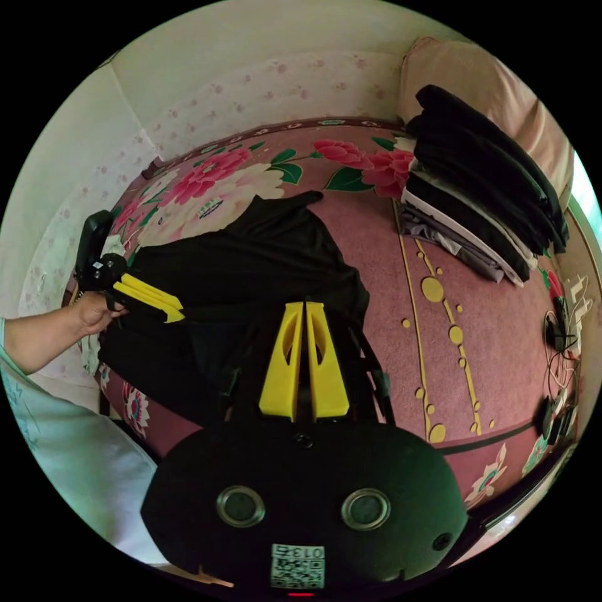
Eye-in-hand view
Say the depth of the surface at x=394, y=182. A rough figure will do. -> Estimated at 39 cm.
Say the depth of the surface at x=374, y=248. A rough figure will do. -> Estimated at 30 cm.
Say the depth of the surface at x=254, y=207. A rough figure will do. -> Estimated at 39 cm.
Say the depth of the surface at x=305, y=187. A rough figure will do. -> Estimated at 42 cm.
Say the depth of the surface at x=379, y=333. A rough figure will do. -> Estimated at 24 cm.
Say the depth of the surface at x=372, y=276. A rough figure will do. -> Estimated at 28 cm.
